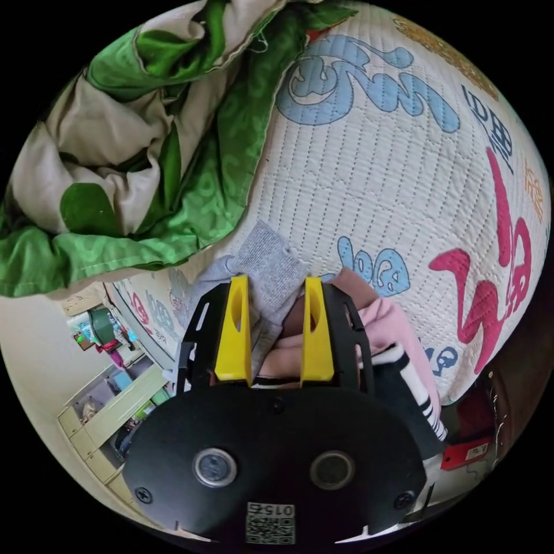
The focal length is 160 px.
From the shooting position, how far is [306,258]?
198mm

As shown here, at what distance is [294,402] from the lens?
0.149 ft

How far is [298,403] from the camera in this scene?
45mm

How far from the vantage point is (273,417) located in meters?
0.04

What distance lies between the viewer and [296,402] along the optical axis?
0.149ft

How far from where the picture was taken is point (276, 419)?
1.60 inches
